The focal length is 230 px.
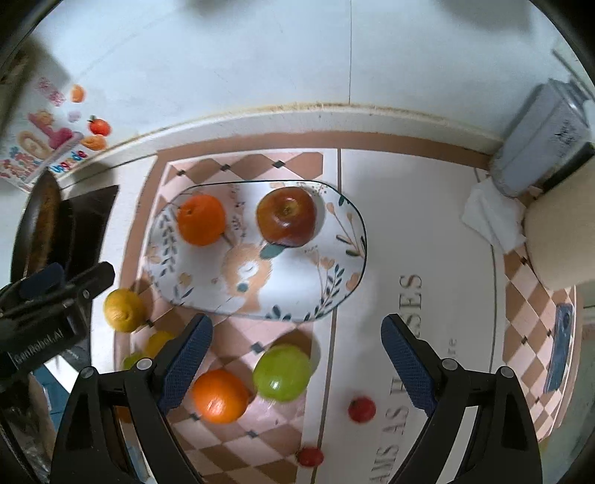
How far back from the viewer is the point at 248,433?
21.6cm

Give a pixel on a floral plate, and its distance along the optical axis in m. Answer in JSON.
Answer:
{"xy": [335, 268], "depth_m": 0.247}

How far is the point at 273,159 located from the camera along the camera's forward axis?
30.9 centimetres

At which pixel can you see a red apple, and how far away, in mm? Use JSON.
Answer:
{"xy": [286, 217], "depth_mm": 214}

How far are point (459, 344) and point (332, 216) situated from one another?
0.740 feet

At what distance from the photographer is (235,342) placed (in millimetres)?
250

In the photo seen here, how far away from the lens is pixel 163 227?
0.924 feet

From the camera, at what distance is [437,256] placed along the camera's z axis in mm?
244

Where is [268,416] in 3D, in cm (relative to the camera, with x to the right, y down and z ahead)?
(-3.3, 19.5, 22.1)

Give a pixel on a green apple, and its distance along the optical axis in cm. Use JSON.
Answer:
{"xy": [283, 372], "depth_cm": 19.3}

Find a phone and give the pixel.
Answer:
(562,346)

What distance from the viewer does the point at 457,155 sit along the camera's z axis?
0.901 feet

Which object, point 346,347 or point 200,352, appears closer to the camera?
point 200,352

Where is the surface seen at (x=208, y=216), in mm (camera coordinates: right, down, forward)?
(-98, -40, 240)

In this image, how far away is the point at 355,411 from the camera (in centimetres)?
19.3

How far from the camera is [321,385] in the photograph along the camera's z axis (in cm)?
22.5

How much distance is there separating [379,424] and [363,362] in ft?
0.291

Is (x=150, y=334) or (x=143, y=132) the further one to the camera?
(x=143, y=132)

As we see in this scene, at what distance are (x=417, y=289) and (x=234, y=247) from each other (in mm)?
224

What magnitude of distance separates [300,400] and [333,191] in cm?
24.3

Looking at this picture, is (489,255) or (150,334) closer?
(489,255)

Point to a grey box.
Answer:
[543, 138]
